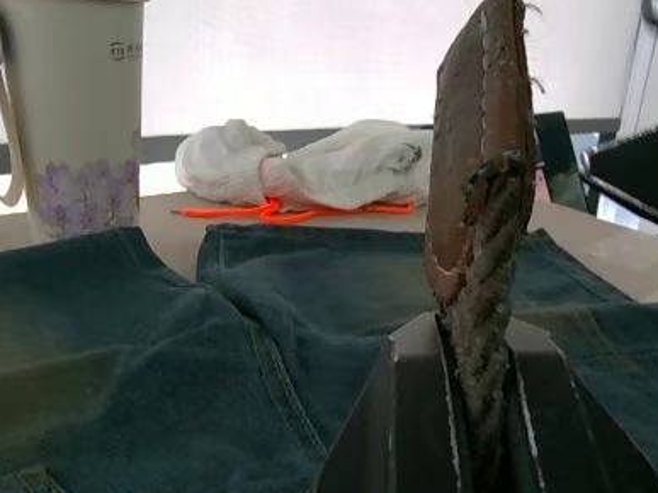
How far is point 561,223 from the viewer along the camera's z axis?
2.060 ft

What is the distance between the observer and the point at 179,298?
366 millimetres

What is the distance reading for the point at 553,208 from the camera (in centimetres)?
68.4

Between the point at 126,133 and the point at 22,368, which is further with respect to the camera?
the point at 126,133

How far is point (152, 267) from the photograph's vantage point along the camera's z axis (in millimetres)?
413

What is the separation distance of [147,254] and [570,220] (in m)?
0.414

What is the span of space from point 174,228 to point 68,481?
0.948 ft

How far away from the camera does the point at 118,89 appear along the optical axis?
1.405 feet

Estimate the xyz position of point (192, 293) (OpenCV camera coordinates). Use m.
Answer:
(-0.071, 0.025, 0.364)

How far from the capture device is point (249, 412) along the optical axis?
0.280 m

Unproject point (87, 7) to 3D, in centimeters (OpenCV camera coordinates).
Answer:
(-13.5, -13.5, 40.6)

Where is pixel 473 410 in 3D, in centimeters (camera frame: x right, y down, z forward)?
(1.5, 1.7, 6.8)

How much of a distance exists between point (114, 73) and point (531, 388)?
15.90 inches

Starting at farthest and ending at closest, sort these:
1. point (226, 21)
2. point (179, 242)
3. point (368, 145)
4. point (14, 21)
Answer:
point (226, 21)
point (368, 145)
point (179, 242)
point (14, 21)

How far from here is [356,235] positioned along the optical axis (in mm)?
508

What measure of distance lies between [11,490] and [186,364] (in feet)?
0.287

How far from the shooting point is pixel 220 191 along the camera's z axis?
0.577 m

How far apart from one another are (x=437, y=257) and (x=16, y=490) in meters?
0.210

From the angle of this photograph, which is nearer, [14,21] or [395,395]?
[395,395]

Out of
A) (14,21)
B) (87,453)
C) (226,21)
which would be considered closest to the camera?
(87,453)

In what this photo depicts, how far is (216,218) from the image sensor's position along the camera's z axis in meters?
0.539

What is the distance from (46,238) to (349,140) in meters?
0.296
